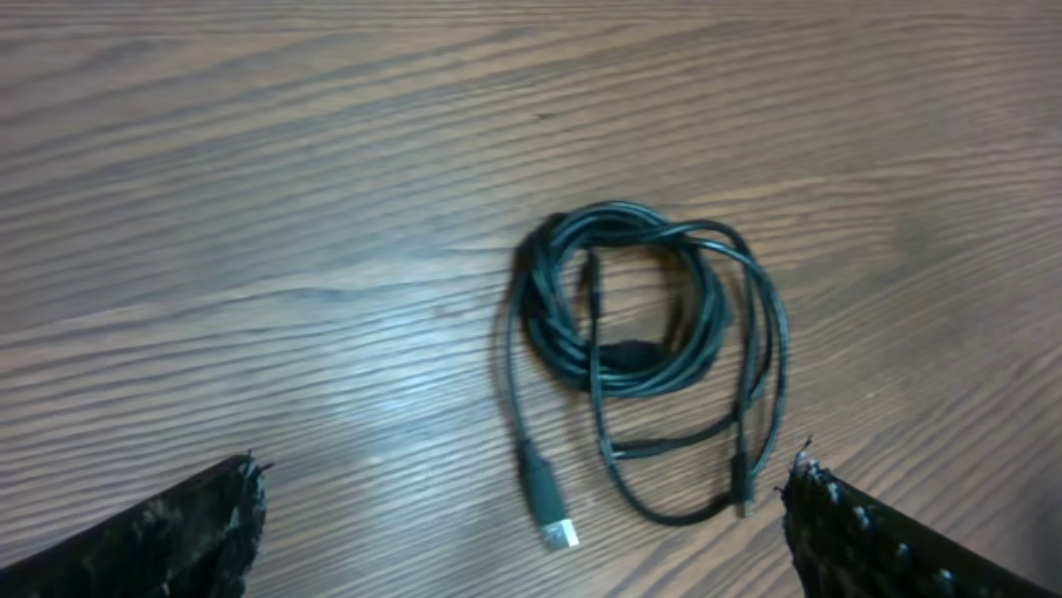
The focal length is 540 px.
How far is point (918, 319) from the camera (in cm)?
35.4
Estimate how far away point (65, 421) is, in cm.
19.3
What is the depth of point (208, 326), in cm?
21.6
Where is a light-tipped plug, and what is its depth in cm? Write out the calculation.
Location: (543, 497)
Edges: (523, 442), (563, 548)
Size in the image = √((563 − 523)² + (548 − 442)²) = 113 px
Real size ≈ 4.9 cm
Depth = focal length × real size ÷ size in the image = 540 × 4.9 ÷ 113 = 23.4 cm
